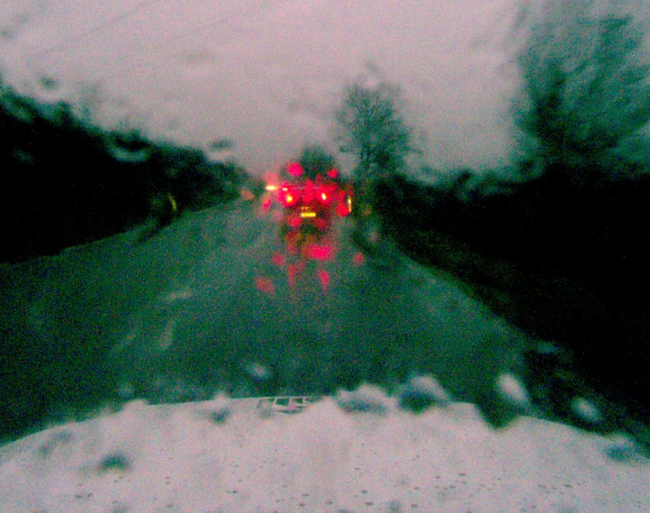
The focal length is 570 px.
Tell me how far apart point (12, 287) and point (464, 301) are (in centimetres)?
699

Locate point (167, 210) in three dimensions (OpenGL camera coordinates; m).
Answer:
(-8.10, 2.32, -28.56)

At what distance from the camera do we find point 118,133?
3512 centimetres

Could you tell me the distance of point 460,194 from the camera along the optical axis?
2285 cm

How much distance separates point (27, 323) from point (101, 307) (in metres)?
1.12

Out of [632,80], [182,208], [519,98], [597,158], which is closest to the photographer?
[632,80]

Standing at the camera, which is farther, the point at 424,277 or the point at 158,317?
the point at 424,277

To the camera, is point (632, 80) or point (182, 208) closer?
point (632, 80)

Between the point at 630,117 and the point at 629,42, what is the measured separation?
1.83 meters

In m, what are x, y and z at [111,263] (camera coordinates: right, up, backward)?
(-4.36, -0.12, -11.43)

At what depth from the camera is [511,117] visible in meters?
18.6

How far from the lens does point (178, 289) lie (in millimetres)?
8396

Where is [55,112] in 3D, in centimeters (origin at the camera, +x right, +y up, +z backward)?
(-1224, 638, -2448)

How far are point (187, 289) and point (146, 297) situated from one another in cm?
60

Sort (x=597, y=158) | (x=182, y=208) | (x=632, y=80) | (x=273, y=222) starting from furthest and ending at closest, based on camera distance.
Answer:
(x=182, y=208)
(x=273, y=222)
(x=597, y=158)
(x=632, y=80)

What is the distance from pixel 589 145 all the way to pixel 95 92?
24.1 m

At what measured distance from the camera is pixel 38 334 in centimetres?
610

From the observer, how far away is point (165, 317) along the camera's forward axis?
7.00 m

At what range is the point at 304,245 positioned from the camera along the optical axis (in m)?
18.8

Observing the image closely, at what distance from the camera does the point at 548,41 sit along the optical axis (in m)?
15.9

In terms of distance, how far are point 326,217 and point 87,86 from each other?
16810 millimetres

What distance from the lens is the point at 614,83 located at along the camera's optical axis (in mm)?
14284

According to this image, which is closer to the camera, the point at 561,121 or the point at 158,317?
the point at 158,317
